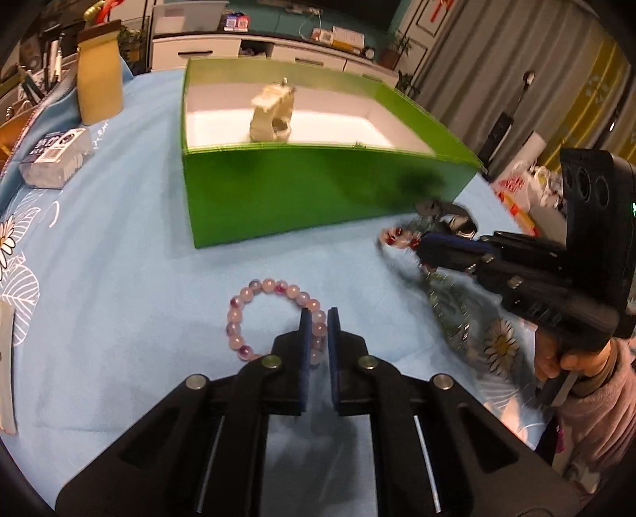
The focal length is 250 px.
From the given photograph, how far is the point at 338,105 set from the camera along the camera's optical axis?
1.009ft

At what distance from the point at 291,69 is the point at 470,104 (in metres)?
2.392

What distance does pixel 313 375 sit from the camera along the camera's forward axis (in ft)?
0.394

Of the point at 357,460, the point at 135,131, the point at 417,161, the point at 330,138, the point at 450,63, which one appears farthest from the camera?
the point at 450,63

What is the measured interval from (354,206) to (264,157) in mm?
88

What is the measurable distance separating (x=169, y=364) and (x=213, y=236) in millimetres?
79

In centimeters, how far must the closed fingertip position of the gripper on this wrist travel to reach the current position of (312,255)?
4.8

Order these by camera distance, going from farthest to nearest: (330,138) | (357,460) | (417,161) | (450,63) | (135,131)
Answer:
1. (450,63)
2. (330,138)
3. (135,131)
4. (417,161)
5. (357,460)

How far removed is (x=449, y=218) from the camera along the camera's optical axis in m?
0.250

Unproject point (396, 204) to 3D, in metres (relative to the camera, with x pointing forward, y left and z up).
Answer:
(0.201, -0.068, 0.041)

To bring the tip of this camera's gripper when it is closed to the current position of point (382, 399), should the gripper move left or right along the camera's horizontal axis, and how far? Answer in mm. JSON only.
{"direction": "right", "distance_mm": 19}

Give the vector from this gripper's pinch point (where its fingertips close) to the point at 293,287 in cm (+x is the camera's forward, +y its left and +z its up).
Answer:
(1.4, 1.4, 1.4)

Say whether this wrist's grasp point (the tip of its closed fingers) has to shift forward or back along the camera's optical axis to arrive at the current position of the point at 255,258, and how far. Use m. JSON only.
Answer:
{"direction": "forward", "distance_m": 0.020}

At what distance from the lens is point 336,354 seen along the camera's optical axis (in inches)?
3.26

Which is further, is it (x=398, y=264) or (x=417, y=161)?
(x=398, y=264)

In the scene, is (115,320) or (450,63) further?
(450,63)

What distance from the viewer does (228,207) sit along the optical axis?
124 millimetres

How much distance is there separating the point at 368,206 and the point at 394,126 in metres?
0.198

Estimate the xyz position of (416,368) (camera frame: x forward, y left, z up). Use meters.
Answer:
(0.138, -0.065, -0.077)

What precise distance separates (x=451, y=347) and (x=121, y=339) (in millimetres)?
218

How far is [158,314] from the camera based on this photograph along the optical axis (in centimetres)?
11.0

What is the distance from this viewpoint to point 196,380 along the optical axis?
0.065 meters

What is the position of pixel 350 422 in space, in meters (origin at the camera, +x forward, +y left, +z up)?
(0.109, -0.018, -0.093)

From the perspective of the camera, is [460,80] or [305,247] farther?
[460,80]

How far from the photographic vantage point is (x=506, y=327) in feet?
0.615

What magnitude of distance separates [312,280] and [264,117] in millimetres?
145

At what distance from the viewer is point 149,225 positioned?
0.136 meters
